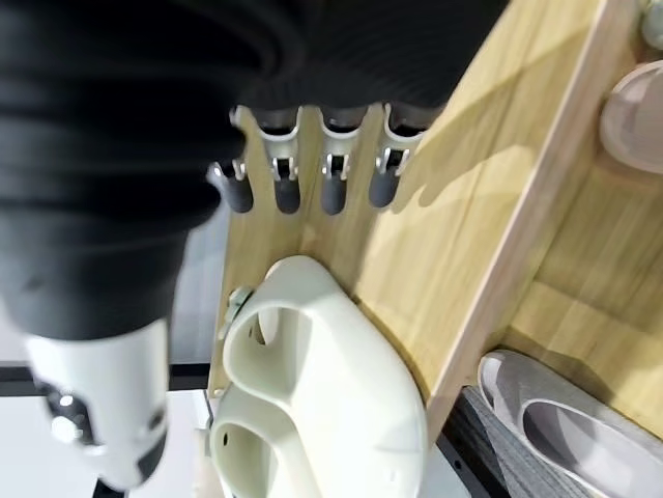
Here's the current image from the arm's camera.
What distance is pixel (147,438) from the camera at?
A. 7.9 centimeters B. 11.4 centimeters C. 16.3 centimeters D. 23.4 centimeters

A

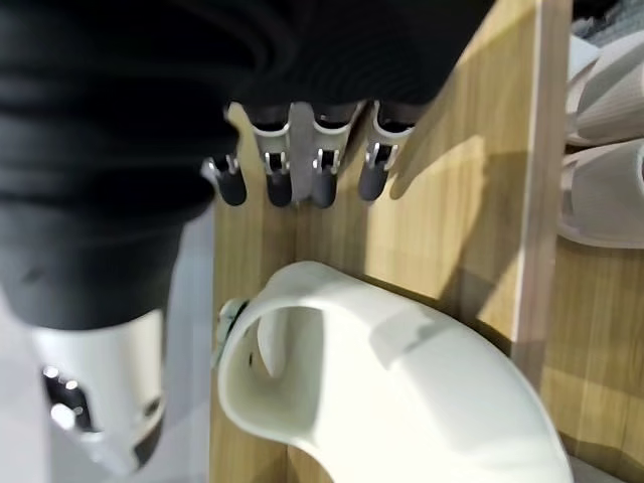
What distance is pixel (75,392) from the camera at?
A. 10.6 centimeters B. 6.4 centimeters

B

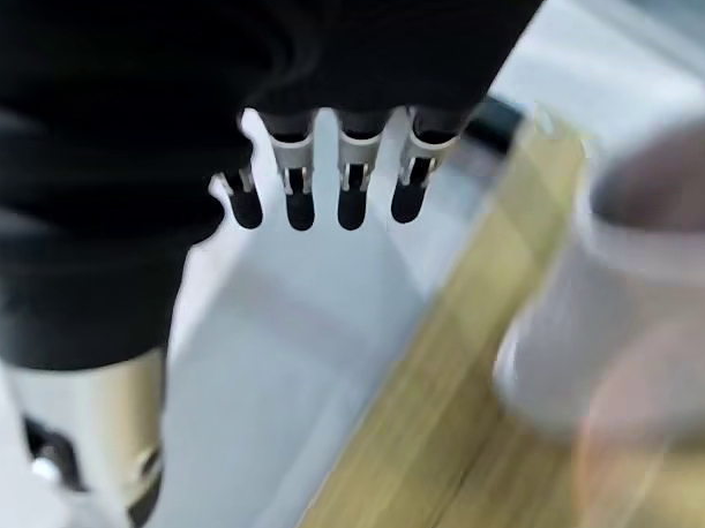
What distance is pixel (631,324) from the camera at?
A. 42.4 centimeters B. 21.1 centimeters C. 29.9 centimeters D. 14.9 centimeters

D

